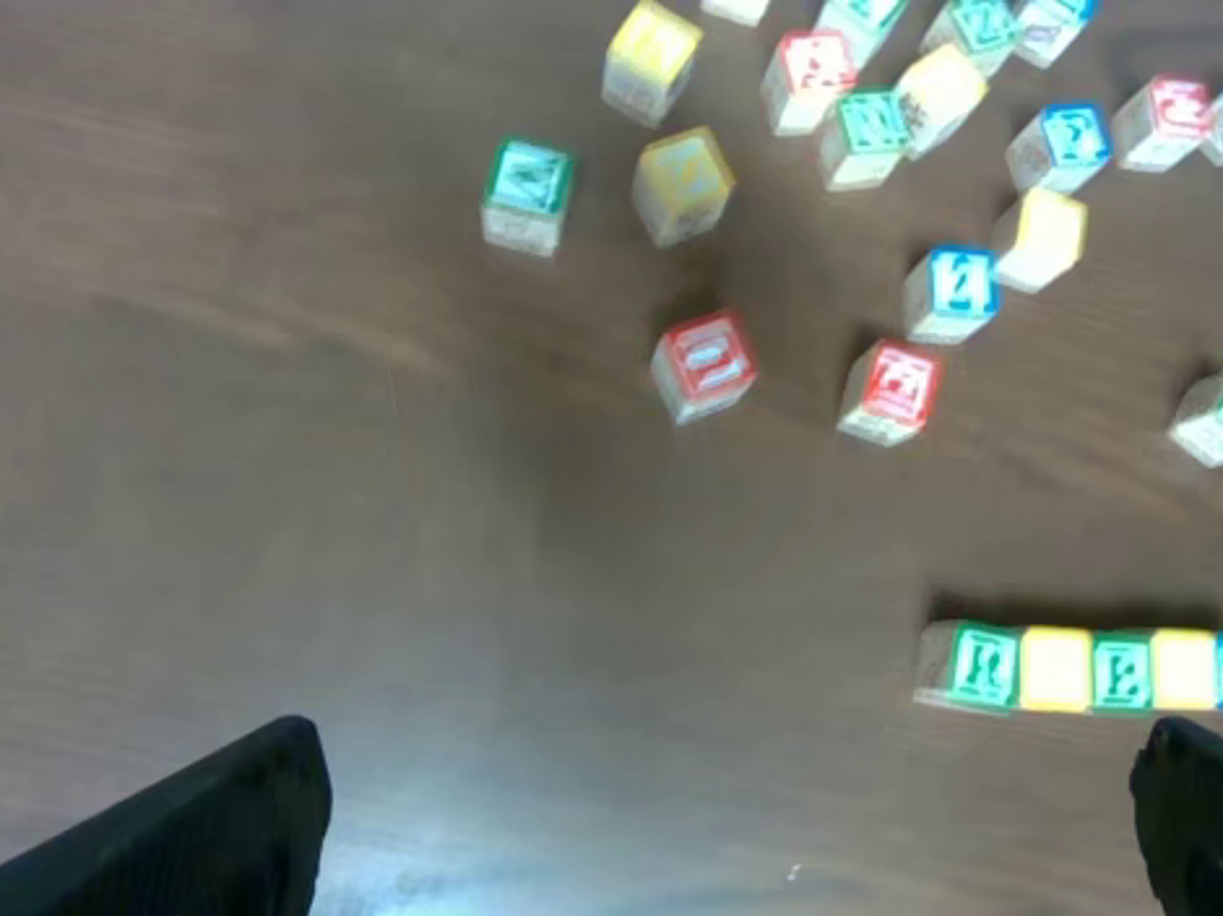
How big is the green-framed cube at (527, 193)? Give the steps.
Real size ≈ 4.2 cm
Edge pixels: (514, 247), (540, 146)
Size in the image = √((540 - 514)² + (247 - 146)²) = 104 px
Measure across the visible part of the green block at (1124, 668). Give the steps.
Real size ≈ 3.3 cm
Edge pixels: (1124, 633), (1124, 714)
Size in the image = 714 - 633 = 81 px
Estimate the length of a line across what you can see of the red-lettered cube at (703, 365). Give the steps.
Real size ≈ 4.1 cm
Edge pixels: (655, 385), (747, 348)
Size in the image = √((747 - 655)² + (385 - 348)²) = 99 px
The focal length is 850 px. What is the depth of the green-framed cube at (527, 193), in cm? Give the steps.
Distance from the camera = focal length · real size / size in the image = 850 · 4.2 / 104 = 34.3 cm
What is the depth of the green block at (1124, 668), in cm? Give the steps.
Distance from the camera = focal length · real size / size in the image = 850 · 3.3 / 81 = 34.6 cm
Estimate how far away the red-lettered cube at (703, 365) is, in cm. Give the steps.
Distance from the camera = focal length · real size / size in the image = 850 · 4.1 / 99 = 35.2 cm
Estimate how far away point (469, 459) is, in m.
0.34
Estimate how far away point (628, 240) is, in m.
0.37
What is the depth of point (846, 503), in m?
0.37
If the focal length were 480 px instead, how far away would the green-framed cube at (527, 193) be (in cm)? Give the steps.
Distance from the camera = focal length · real size / size in the image = 480 · 4.2 / 104 = 19.4 cm
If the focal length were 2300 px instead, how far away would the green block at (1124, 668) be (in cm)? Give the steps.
Distance from the camera = focal length · real size / size in the image = 2300 · 3.3 / 81 = 93.7 cm
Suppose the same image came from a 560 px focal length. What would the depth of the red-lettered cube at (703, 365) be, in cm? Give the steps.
Distance from the camera = focal length · real size / size in the image = 560 · 4.1 / 99 = 23.2 cm
